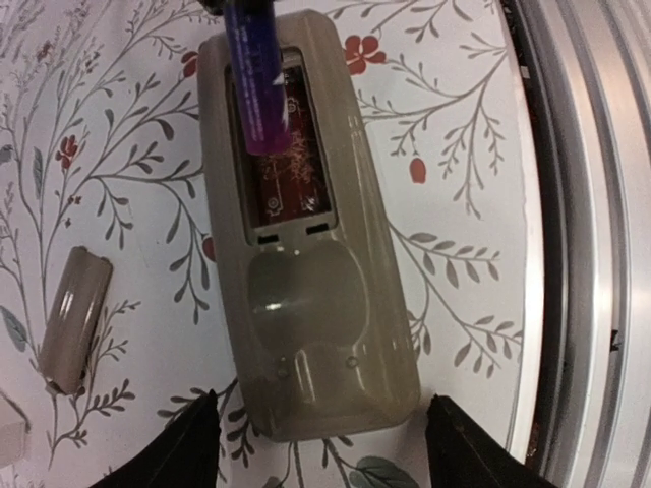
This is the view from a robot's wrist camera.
lens-to-spot at pixel (417, 377) distance	0.087m
less depth (the spot at pixel (336, 293) vs the spot at pixel (94, 388))	the spot at pixel (336, 293)
depth diff the spot at pixel (46, 61) - the spot at pixel (595, 308)	0.042m
